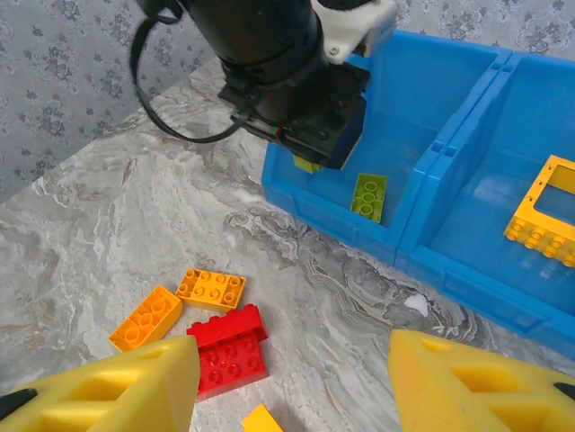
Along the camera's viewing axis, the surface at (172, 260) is 381 millimeters out.
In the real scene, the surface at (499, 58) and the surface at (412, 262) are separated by 226 millimeters, point to point.
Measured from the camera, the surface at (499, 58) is 341 millimeters away.
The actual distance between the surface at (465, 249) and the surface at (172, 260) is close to 301 millimeters.
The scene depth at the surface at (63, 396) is 63 millimeters.
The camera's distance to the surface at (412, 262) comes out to 289 millimeters.
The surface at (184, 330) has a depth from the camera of 328 millimeters.
